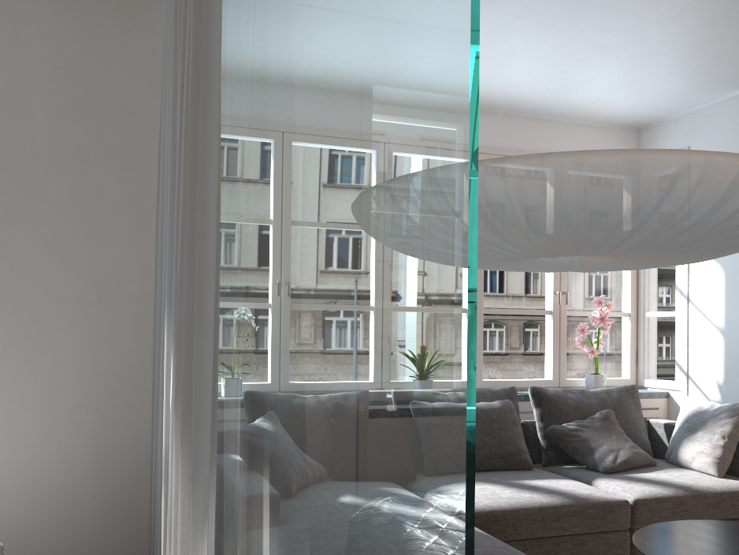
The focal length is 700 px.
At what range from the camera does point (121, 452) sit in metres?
3.13

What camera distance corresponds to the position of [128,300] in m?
3.19

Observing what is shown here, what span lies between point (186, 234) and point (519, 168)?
2.68 ft

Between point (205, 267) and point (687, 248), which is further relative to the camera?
point (687, 248)

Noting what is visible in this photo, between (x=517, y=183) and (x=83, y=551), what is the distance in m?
2.56

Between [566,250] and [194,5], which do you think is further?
[566,250]

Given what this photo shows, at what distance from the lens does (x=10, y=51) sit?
311cm

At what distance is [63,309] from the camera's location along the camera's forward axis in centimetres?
310

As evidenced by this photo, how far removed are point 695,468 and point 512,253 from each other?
260 centimetres

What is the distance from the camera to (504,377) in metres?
52.3

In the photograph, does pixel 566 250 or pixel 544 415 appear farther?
pixel 544 415

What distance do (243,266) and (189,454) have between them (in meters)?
0.45

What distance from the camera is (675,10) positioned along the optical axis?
11.5ft

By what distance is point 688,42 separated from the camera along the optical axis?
3.87 meters

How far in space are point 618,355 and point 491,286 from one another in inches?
413

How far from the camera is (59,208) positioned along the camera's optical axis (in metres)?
3.12

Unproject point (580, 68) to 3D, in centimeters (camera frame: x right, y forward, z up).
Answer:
(125, 424, 123)

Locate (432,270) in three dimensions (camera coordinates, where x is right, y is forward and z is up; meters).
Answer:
(0.06, 0.64, 0.01)

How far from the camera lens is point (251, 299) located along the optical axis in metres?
1.51

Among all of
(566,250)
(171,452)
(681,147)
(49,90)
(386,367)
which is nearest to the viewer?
(386,367)

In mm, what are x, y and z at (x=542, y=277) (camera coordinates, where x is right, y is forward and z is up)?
(13026, 52824, 4)

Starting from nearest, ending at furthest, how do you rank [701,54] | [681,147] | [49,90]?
[49,90] < [701,54] < [681,147]

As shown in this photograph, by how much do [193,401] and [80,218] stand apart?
1.92 metres
